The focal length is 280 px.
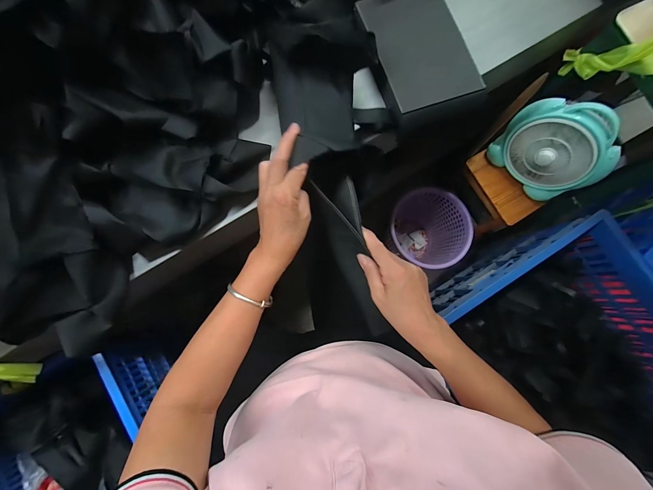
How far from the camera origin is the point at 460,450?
0.22 meters

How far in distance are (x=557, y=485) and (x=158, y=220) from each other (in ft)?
1.62

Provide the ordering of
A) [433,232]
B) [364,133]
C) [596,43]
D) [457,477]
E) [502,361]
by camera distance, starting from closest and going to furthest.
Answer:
[457,477] < [364,133] < [596,43] < [502,361] < [433,232]

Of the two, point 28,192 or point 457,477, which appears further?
point 28,192

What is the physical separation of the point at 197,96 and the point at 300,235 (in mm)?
235

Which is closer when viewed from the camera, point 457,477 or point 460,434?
point 457,477

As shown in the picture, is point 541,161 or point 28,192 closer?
point 28,192

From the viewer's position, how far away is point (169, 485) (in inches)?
9.32

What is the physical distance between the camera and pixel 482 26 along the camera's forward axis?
1.765 ft

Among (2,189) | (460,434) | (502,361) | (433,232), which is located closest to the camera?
(460,434)

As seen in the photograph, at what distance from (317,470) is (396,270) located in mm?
213

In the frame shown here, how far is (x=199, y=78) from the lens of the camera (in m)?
0.37

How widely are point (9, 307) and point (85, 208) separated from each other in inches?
5.49

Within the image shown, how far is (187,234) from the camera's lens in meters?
0.42

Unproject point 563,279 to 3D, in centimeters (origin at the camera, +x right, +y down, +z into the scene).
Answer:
(76.0, 11.1, 91.5)

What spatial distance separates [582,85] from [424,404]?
1498 millimetres

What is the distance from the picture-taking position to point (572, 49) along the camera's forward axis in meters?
0.63

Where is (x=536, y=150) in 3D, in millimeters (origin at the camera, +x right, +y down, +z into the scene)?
(515, -233, 700)

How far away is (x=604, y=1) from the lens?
1.799 ft

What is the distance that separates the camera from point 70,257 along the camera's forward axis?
0.36 meters

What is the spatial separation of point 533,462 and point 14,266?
0.55 meters

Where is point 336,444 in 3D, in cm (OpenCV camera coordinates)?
(0.9, 18.1, 25.8)

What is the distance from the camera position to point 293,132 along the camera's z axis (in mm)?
348
